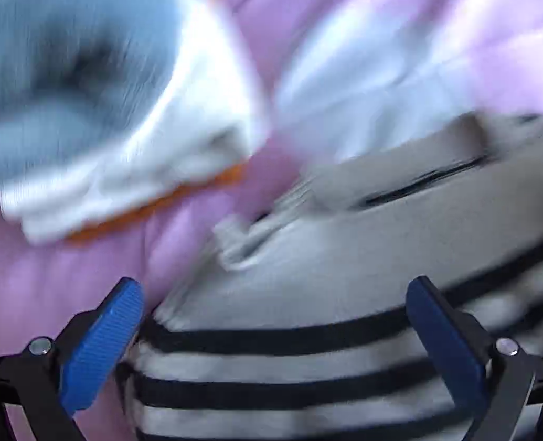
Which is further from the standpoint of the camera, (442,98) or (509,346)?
(442,98)

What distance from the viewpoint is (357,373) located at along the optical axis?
109 millimetres

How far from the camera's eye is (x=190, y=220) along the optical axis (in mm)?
155

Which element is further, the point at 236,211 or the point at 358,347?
the point at 236,211

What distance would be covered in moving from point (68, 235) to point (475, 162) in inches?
8.90

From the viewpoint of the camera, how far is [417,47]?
17.1cm

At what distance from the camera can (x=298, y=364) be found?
0.12 metres

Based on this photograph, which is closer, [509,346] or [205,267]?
[509,346]

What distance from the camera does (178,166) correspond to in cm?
15.7

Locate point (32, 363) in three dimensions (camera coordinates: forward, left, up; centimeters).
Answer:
(6.0, 6.1, -3.9)

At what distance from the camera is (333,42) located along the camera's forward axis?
18.2cm

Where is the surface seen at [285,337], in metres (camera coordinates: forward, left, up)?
(0.123, -0.005, -0.047)

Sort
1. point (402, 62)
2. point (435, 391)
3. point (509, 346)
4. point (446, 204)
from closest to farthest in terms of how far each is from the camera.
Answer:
point (509, 346) < point (435, 391) < point (446, 204) < point (402, 62)

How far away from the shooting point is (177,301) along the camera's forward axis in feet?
0.45

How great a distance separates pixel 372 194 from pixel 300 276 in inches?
1.82

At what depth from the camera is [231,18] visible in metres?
0.21

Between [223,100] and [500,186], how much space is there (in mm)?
140

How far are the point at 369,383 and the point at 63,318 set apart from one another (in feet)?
0.54

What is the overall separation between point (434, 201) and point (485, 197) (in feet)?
0.09

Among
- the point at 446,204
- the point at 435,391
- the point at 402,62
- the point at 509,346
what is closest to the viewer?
the point at 509,346

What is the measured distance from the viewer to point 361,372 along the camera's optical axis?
0.358 feet

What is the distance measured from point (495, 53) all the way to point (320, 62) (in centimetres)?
13.0

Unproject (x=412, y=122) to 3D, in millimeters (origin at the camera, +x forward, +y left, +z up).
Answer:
(153, -75, 50)
